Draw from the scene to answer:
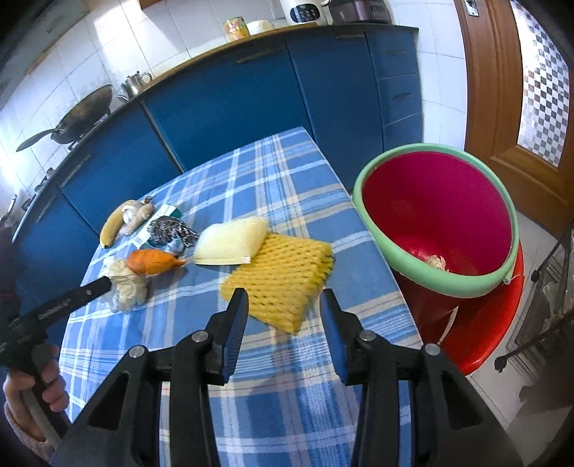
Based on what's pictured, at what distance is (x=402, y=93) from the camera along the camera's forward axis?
2.651 feet

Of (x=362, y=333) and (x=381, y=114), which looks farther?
(x=381, y=114)

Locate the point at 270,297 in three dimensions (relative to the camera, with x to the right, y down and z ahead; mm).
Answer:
(-11, 45, 162)

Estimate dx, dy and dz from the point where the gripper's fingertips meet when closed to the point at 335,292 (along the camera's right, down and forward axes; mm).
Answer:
(39, 7, 40)

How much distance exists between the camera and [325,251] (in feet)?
0.562

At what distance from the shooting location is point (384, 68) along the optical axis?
685 millimetres

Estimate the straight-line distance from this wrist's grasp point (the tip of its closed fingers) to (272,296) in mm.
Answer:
35

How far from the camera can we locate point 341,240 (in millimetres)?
202

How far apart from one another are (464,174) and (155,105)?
73.2 centimetres

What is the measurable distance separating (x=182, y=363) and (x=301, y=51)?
81.2 centimetres

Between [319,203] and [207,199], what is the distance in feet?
0.609

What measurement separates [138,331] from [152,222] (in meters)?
0.148

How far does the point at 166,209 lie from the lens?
323mm

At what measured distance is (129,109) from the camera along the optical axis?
1.379ft

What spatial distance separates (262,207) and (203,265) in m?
0.100

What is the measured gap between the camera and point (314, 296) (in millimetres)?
170

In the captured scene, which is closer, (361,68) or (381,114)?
(361,68)

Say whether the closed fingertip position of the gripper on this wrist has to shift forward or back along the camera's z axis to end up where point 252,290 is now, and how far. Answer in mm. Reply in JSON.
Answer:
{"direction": "forward", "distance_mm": 43}

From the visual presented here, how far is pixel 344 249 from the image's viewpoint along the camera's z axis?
19.4 cm

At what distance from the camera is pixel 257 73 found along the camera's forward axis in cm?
53.2

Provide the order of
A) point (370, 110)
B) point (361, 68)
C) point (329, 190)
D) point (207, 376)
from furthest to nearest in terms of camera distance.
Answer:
1. point (370, 110)
2. point (361, 68)
3. point (329, 190)
4. point (207, 376)

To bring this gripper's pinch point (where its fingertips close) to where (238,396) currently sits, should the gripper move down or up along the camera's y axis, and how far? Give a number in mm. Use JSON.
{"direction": "down", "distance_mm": 83}

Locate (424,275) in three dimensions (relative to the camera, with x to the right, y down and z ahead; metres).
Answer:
(0.125, 0.034, 0.167)

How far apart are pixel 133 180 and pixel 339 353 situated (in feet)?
2.319

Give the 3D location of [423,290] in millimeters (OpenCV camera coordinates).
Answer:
(137, 53, 185)

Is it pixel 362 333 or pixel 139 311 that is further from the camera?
pixel 139 311

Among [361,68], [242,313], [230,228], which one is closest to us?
[242,313]
